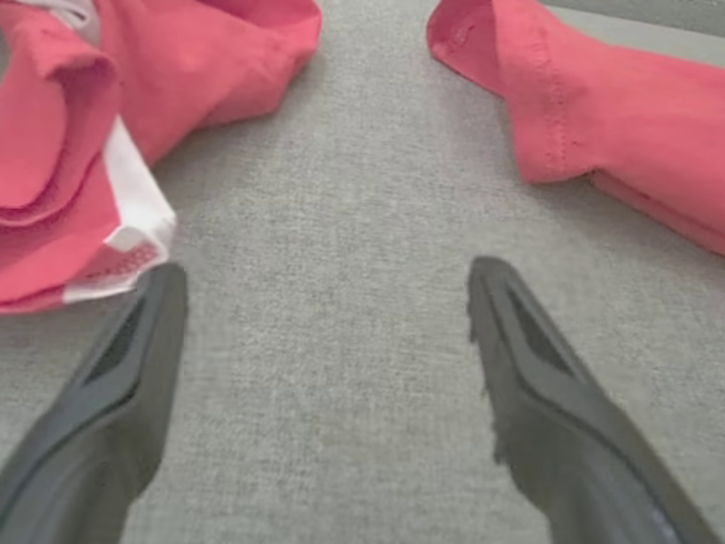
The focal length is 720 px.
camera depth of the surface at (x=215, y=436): 16.2cm
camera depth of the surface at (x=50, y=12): 18.7cm
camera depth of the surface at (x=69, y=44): 16.5cm
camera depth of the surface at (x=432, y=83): 28.2cm
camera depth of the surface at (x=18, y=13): 18.7cm
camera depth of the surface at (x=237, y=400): 16.8cm
